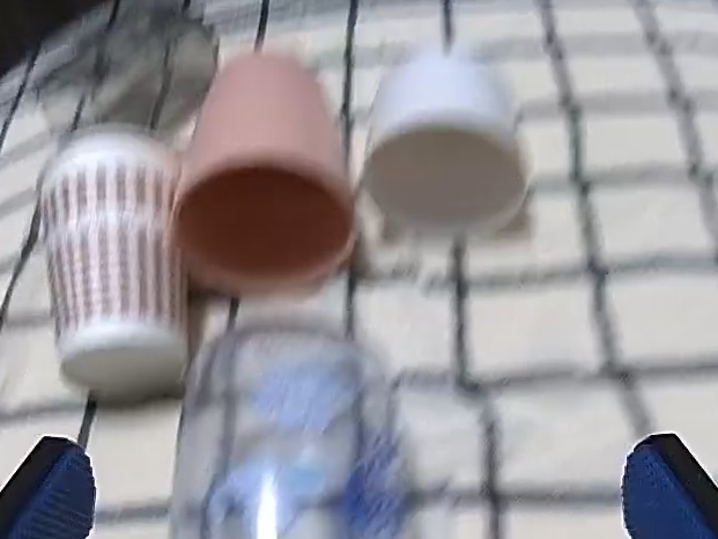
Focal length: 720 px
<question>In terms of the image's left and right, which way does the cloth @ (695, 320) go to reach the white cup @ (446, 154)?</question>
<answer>Left</answer>
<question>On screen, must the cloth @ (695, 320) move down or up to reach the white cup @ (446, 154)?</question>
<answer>Up</answer>
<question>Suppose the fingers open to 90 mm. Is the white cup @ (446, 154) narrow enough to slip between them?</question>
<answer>Yes</answer>
